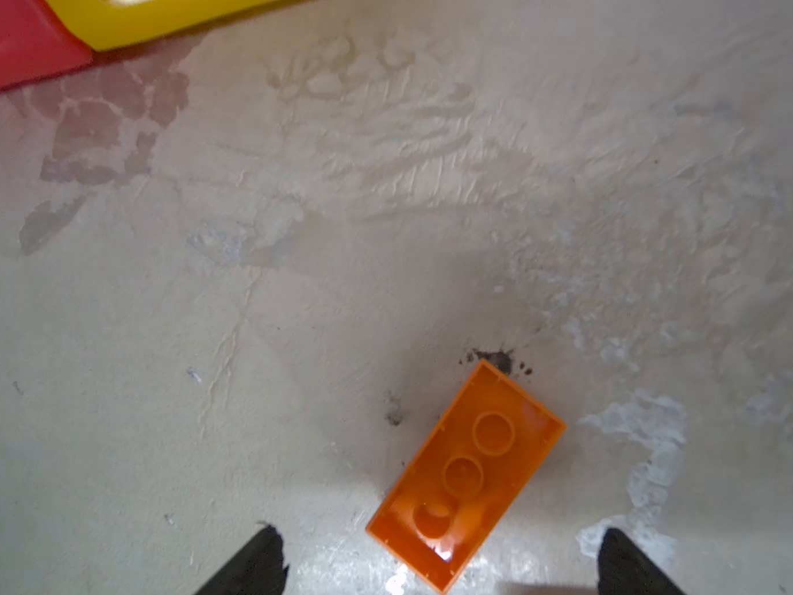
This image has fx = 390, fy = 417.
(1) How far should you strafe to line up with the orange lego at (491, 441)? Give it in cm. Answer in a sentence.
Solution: The left-right offset of the orange lego at (491, 441) with respect to the end effector is 1.5 centimeters to the right.
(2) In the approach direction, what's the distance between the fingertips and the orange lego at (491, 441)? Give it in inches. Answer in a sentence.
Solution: Only counting the approach direction, the orange lego at (491, 441) is forward of the fingertip plane by 1.4 inches.
